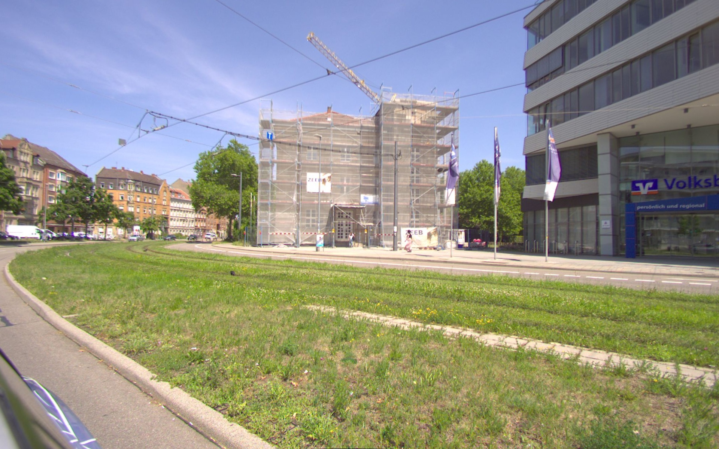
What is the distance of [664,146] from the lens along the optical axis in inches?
986

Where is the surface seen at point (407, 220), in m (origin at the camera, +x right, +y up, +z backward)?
(5.59, 0.23, -39.29)

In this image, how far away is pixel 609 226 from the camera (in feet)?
83.2

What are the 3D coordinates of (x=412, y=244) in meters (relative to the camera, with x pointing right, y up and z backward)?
(4.38, -1.53, -27.76)

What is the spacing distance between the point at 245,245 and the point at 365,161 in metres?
15.4

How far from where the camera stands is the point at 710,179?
23210 mm

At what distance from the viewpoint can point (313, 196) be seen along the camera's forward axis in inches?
1545

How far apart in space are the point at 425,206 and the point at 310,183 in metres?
11.9

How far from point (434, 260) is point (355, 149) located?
22.7 meters

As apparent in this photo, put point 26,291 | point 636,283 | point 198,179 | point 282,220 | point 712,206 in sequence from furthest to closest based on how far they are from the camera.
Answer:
point 198,179
point 282,220
point 712,206
point 636,283
point 26,291

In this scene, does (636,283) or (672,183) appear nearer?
(636,283)

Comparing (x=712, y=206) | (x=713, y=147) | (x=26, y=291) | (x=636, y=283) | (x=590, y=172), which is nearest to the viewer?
(x=26, y=291)

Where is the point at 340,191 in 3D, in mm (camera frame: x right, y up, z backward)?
(-1455, 3373, -40192)

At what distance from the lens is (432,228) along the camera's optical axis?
3985 cm

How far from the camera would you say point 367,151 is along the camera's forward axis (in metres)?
40.4

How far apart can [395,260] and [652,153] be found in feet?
65.1

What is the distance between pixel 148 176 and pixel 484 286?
2443 centimetres

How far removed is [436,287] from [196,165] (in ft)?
198

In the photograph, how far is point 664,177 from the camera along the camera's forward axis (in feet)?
81.1

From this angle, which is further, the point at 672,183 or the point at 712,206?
the point at 672,183

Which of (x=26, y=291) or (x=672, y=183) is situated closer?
(x=26, y=291)

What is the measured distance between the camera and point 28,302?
764 cm

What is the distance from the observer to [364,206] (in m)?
35.5
